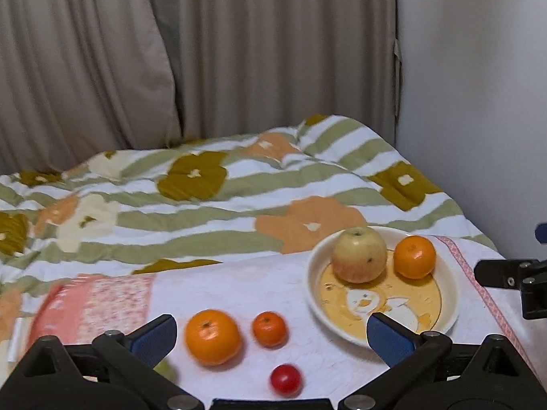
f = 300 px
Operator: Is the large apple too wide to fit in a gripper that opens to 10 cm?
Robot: no
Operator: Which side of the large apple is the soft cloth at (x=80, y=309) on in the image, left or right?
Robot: left
